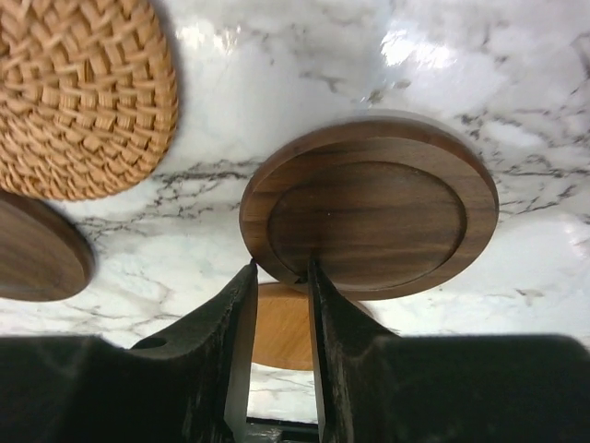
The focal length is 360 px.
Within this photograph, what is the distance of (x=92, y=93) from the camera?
0.316ft

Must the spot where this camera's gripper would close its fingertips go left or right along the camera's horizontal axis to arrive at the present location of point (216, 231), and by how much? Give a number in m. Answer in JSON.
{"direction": "left", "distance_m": 0.026}

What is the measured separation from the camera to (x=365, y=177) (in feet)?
0.37

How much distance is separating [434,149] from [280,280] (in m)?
0.08

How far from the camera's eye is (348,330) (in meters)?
0.08

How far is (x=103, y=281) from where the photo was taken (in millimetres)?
179

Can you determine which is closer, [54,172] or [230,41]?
[230,41]

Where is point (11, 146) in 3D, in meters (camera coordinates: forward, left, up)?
(0.112, 0.089, 0.024)

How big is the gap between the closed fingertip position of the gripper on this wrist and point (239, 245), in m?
0.02

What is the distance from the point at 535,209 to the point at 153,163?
129 millimetres

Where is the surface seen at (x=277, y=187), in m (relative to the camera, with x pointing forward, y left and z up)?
(0.116, 0.006, 0.011)

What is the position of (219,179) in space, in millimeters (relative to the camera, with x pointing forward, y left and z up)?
(124, 27, 15)

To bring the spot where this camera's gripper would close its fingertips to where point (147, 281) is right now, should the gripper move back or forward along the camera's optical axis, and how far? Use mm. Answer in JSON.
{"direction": "forward", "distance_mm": 28}

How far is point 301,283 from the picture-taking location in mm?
156

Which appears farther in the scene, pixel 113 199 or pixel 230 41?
pixel 113 199

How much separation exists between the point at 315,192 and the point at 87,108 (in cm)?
7.0

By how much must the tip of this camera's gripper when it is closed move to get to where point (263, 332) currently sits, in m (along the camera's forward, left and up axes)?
(0.047, 0.013, -0.039)

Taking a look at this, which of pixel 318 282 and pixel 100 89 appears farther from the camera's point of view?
pixel 318 282

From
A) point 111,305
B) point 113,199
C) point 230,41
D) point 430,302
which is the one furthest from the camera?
point 111,305

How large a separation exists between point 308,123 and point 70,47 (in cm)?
6.3

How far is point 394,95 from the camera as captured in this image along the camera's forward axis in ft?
0.32

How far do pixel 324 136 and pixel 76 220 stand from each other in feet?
0.35

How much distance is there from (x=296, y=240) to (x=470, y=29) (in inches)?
3.32

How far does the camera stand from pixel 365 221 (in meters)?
0.13

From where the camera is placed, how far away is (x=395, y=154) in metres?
0.10

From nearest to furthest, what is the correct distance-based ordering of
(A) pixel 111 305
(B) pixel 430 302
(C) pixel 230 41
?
(C) pixel 230 41 → (B) pixel 430 302 → (A) pixel 111 305

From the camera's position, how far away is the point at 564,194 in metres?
0.12
